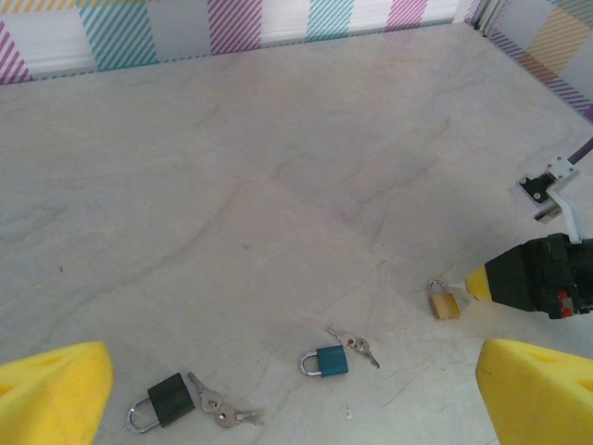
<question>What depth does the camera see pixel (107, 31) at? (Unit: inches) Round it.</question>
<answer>about 20 inches</answer>
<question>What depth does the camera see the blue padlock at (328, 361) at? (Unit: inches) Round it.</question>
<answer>about 13 inches</answer>
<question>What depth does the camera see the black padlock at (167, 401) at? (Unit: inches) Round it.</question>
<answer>about 11 inches</answer>
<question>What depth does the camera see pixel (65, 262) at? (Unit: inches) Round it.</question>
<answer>about 14 inches</answer>
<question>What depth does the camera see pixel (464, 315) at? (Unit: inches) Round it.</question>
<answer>about 15 inches</answer>
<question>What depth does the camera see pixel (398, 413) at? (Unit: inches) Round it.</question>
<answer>about 12 inches</answer>
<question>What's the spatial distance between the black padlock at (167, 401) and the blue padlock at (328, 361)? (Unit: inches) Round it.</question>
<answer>about 5 inches</answer>
